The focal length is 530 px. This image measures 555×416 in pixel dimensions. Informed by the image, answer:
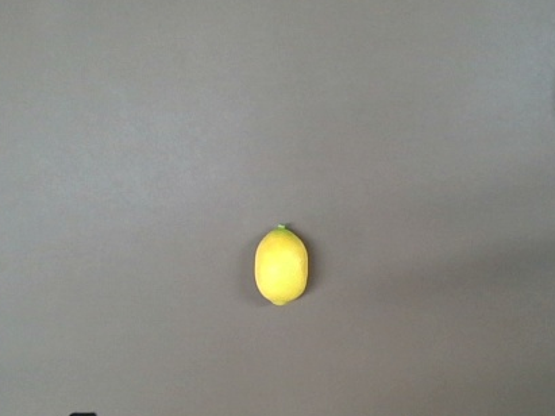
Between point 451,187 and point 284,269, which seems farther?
point 451,187

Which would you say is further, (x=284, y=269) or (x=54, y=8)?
(x=54, y=8)

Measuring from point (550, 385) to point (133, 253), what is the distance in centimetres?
54.6

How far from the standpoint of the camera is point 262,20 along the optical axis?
0.62 meters

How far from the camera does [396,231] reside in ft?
2.07

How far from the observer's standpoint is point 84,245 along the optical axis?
2.135 ft

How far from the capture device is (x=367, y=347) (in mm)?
640

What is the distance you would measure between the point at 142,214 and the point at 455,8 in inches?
17.28

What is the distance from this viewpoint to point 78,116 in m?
0.64

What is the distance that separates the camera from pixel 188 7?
626mm

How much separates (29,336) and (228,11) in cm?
47.3

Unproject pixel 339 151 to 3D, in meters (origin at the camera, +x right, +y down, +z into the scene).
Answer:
(0.074, -0.066, 0.627)

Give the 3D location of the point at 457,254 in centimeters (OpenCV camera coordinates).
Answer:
(21.8, 5.7, 62.7)

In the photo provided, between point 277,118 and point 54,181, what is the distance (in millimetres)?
283

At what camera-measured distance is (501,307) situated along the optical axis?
0.63 metres

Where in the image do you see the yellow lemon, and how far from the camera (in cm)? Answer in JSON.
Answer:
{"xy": [284, 266], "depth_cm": 57.9}

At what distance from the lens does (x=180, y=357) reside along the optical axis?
0.65m

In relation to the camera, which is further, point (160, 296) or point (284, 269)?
point (160, 296)
